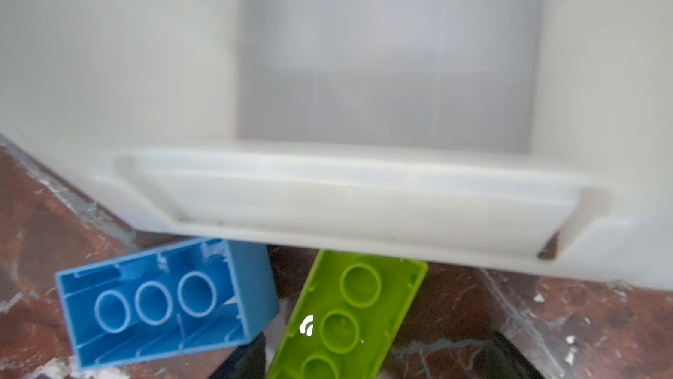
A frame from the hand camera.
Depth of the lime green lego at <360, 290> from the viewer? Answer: 0.091 metres
